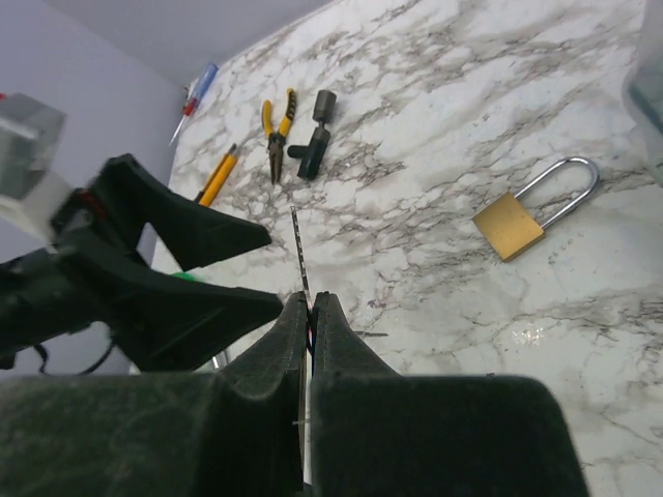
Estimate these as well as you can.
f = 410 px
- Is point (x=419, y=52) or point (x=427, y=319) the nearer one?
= point (x=427, y=319)
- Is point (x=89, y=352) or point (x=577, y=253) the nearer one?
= point (x=577, y=253)
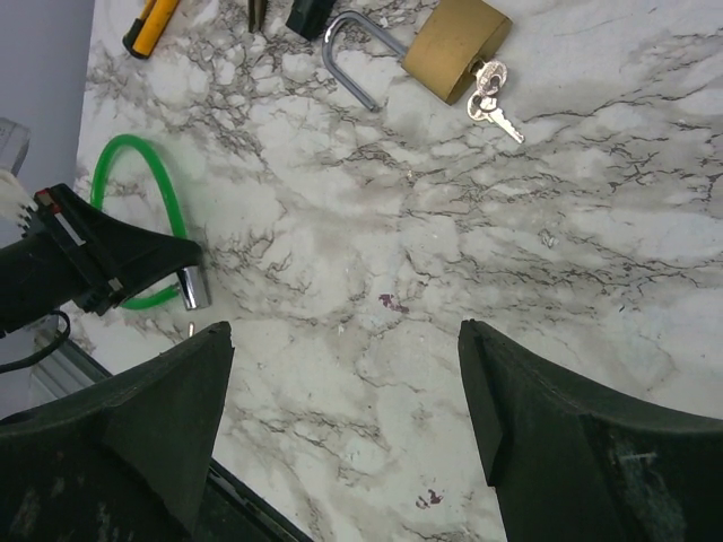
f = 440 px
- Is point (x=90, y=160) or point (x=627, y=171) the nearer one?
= point (x=627, y=171)
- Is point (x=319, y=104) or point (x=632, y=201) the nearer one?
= point (x=632, y=201)
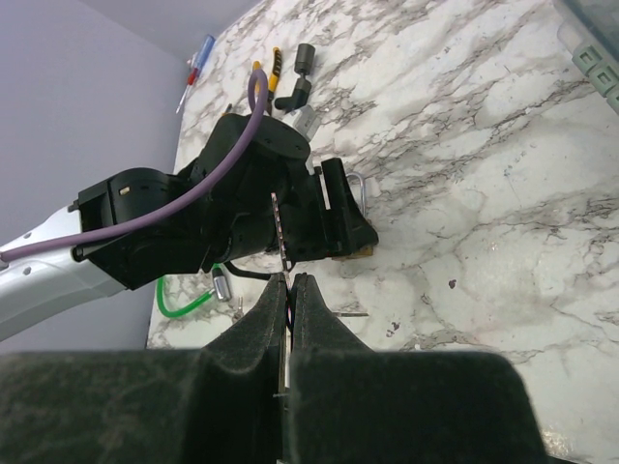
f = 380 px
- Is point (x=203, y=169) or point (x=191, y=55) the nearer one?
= point (x=203, y=169)
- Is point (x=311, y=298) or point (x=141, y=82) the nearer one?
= point (x=311, y=298)
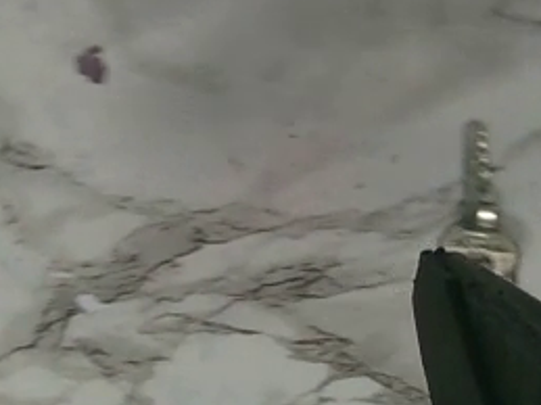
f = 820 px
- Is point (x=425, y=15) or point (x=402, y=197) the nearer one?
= point (x=425, y=15)
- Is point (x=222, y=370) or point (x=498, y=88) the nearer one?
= point (x=498, y=88)
